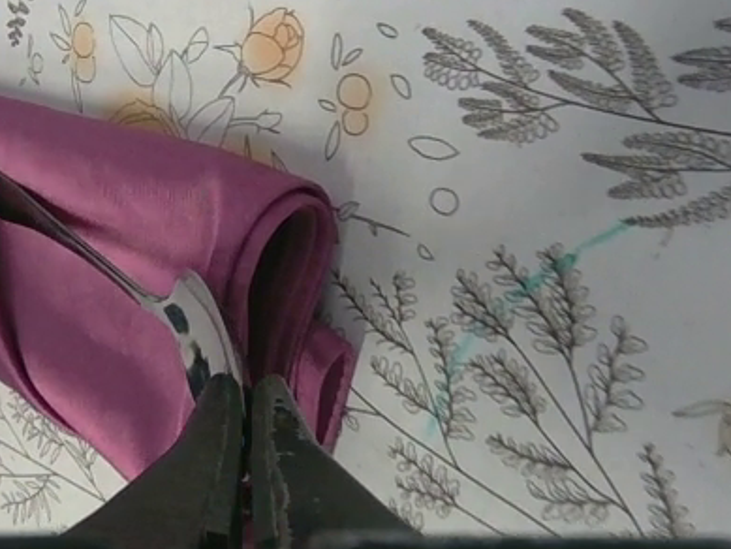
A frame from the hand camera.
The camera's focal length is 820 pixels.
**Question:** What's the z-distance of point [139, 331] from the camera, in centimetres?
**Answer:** 20.8 centimetres

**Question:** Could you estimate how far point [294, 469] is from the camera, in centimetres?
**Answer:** 9.6 centimetres

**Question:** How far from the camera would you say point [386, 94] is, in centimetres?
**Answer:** 17.6 centimetres

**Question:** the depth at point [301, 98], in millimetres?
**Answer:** 189 millimetres

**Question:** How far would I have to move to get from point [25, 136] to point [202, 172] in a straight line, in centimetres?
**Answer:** 7.3 centimetres

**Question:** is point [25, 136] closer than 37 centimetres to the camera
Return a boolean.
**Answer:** True

